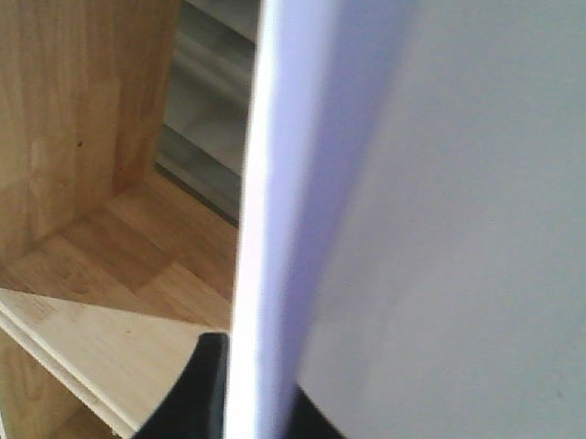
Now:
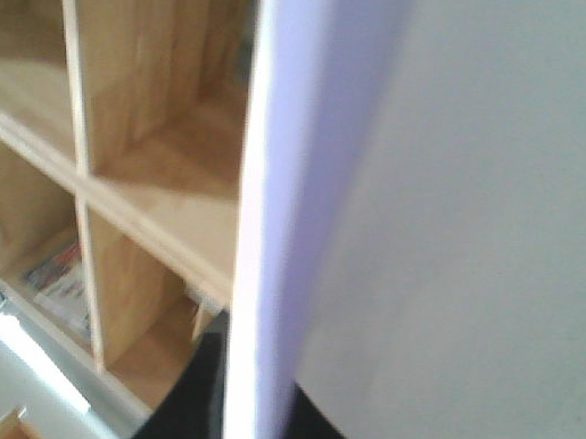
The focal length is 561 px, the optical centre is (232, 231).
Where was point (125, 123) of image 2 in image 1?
[22, 226]
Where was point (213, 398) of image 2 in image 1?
on the gripper
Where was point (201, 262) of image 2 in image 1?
[95, 384]
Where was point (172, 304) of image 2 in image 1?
hidden
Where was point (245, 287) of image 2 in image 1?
moved
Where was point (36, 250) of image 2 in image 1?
out of view
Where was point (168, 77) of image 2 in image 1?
[74, 177]
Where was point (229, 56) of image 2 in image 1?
[146, 151]
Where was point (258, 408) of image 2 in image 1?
on the gripper
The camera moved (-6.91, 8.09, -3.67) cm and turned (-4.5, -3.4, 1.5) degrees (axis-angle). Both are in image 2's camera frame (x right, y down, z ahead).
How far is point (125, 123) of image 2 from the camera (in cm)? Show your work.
Same point in image 1: (22, 226)
Lens distortion: small
Corrected for the turn = (22, 226) rotated by (4.5, 3.4, -1.5) degrees = (58, 187)
Parallax in x = 58 − 125 = -67 px
Pixels from centre = 58 − 232 = -174 px
Depth = (focal length × move right − pixels from centre × move ahead) ÷ parallax = (561 × (-6.91) − (-174) × (-3.67)) ÷ (-67) = (-3876.51 − 638.58) ÷ (-67) = -4515.09 ÷ (-67) = 67.4 cm
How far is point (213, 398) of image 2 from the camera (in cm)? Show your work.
Same point in image 1: it moves with the camera, so can't triangulate
Depth ≈ 8.8 cm
